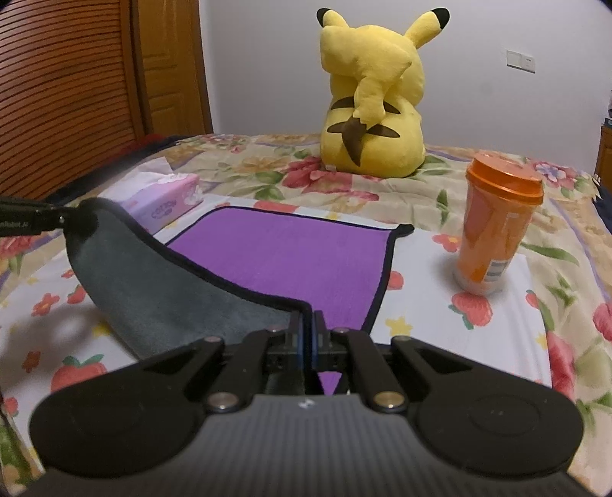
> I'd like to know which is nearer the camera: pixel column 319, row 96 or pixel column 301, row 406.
Of pixel column 319, row 96 and pixel column 301, row 406, the one in front from the camera's view is pixel column 301, row 406.
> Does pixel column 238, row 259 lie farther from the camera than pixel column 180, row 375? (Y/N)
Y
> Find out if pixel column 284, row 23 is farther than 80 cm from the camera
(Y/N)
Y
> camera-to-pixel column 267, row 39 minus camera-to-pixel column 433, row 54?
The depth of pixel column 267, row 39 exceeds that of pixel column 433, row 54 by 26.9 cm.
